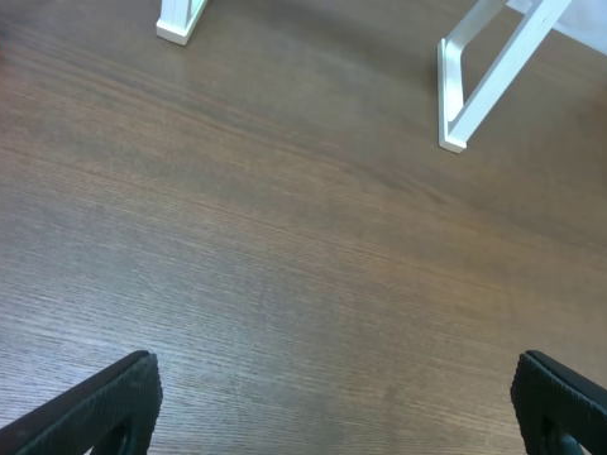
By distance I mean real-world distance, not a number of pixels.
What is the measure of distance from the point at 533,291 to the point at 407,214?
0.462 feet

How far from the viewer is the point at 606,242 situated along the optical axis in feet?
1.436

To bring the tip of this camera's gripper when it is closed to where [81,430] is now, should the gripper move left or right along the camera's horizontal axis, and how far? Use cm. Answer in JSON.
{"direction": "left", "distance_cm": 4.6}

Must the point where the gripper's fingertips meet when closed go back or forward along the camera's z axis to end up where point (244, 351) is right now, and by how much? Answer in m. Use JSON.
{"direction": "forward", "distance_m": 0.173}

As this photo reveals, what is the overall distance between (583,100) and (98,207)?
0.631 meters

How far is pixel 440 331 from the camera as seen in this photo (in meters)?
0.321

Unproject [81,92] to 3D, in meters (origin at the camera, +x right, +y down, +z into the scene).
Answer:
(-0.164, -0.100, 0.321)

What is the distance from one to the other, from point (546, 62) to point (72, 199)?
629mm

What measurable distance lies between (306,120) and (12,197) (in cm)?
22.8

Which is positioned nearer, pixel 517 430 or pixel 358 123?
pixel 517 430

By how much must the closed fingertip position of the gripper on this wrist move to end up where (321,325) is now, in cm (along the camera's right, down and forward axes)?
(0.5, 3.9, 19.6)

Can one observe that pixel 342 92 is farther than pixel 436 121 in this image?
No

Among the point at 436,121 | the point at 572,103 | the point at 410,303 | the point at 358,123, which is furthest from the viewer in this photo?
the point at 572,103

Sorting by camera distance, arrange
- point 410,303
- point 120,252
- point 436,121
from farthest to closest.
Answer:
point 436,121 → point 410,303 → point 120,252

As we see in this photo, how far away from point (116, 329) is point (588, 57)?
766 millimetres

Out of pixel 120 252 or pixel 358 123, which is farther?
pixel 358 123

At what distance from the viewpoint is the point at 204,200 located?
0.312 meters

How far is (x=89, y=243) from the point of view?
10.79 inches

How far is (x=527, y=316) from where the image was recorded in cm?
35.5

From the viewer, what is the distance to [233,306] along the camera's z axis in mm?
283

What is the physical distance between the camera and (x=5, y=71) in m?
0.310

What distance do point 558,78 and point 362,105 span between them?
359mm

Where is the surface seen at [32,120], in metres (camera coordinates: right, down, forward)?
(-0.186, -0.074, 0.300)

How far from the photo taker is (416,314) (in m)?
0.322

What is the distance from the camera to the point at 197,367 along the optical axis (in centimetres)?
25.9

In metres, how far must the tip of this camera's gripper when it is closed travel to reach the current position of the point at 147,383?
0.044

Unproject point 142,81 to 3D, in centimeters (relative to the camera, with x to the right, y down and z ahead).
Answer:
(-12.9, -11.7, 34.3)
